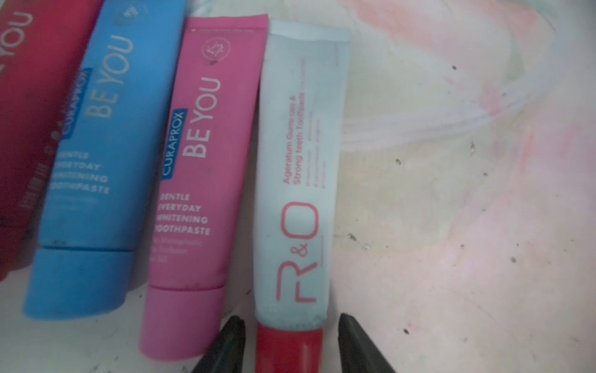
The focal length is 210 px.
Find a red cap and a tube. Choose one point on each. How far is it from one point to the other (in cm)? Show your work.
Red cap: at (288, 351), depth ≈ 7.8 cm
Tube: at (104, 170), depth ≈ 8.4 cm
Gap in the image plane ≈ 9.8 cm
Depth gap = 8.4 − 7.8 = 0.6 cm
Straight-line distance = √(gap in the image plane² + depth gap²) = √(9.8² + 0.6²) = 9.8 cm
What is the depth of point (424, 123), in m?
0.122
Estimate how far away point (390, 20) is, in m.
0.128
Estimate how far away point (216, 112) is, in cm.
9.7
